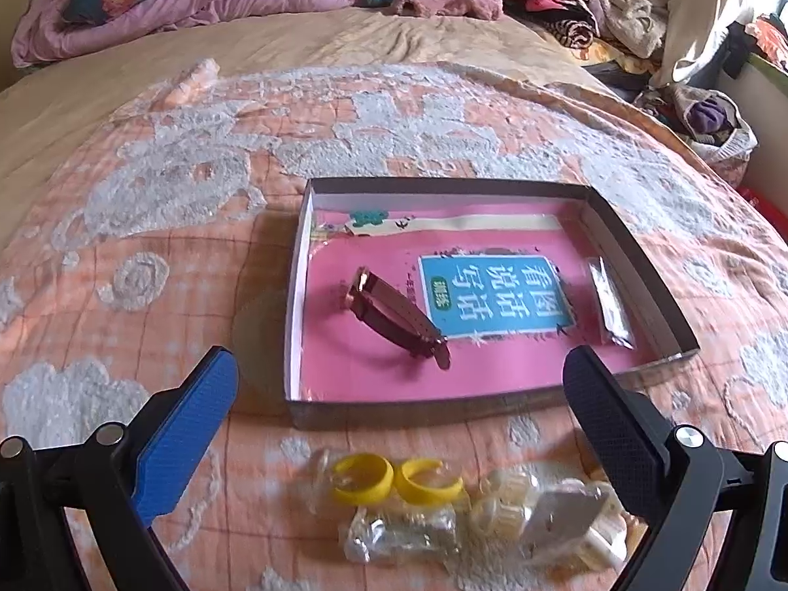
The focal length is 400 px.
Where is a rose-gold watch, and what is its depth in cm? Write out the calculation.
Pixel: (398, 316)
Edge pixels: (351, 285), (450, 356)
Size in the image = √((450 − 351)² + (356 − 285)²) = 122 px
Actual size ≈ 8.3 cm
Distance from the camera = focal length × actual size ÷ size in the image = 400 × 8.3 ÷ 122 = 27.2 cm
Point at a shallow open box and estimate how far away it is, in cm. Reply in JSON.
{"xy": [639, 256], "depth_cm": 32.7}
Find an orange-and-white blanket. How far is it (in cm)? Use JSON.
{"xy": [71, 283], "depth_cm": 27.8}
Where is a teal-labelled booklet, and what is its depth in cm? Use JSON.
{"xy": [490, 295], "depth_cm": 31.9}
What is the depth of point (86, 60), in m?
0.918
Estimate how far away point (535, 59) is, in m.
0.942
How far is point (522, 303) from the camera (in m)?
0.316
